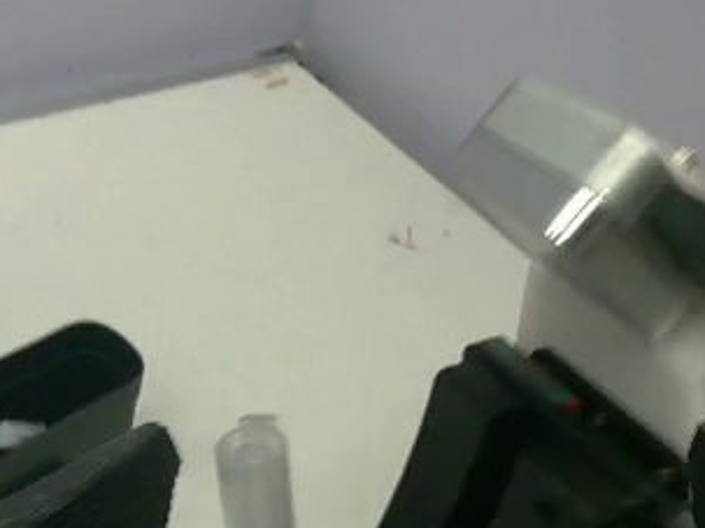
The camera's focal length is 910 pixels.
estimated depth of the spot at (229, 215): 75.6 centimeters
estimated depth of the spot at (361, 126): 90.5 centimeters
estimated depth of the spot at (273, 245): 74.1 centimeters
